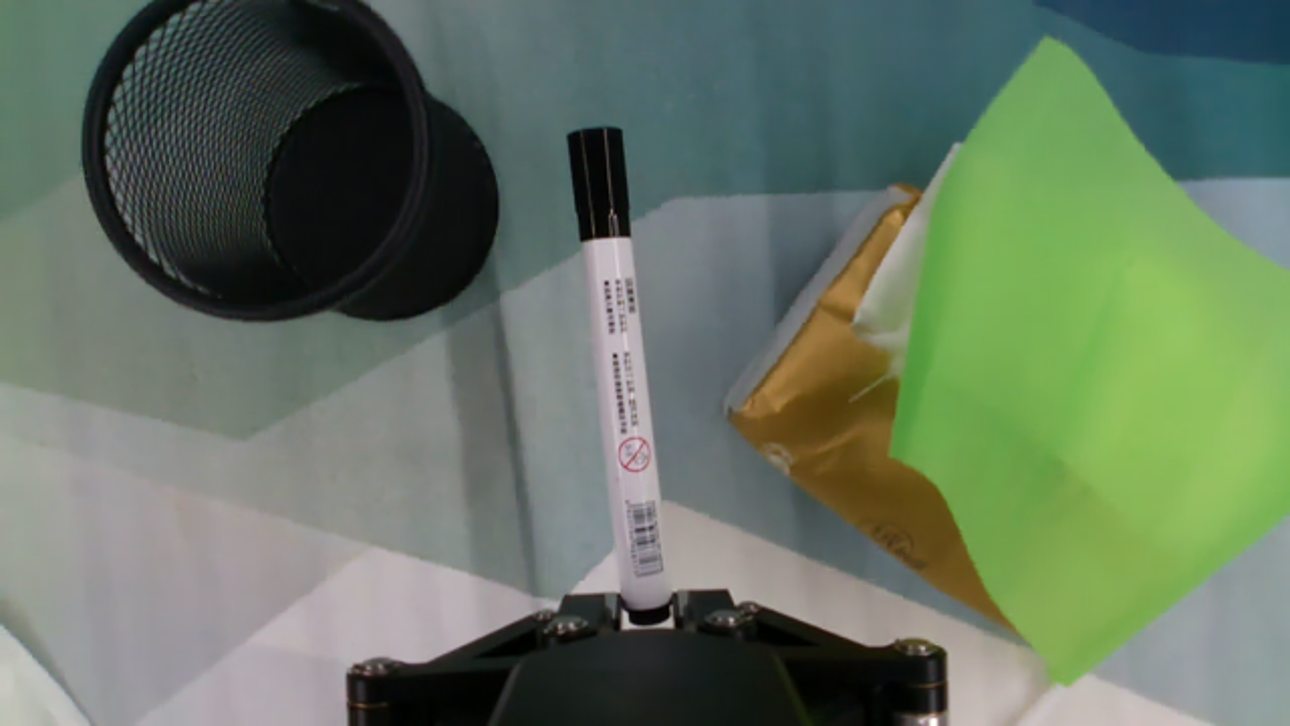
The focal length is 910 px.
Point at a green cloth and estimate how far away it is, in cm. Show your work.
Pixel: (1095, 414)
Edges: (944, 183), (1234, 555)
Size in pixels = √((1234 - 944)² + (555 - 183)²) = 472 px
Physical size ≈ 13.7 cm
Depth = focal length · physical size / size in pixels = 910 · 13.7 / 472 = 26.4 cm
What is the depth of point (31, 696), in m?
0.33
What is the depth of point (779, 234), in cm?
32.3
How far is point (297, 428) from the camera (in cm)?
33.0
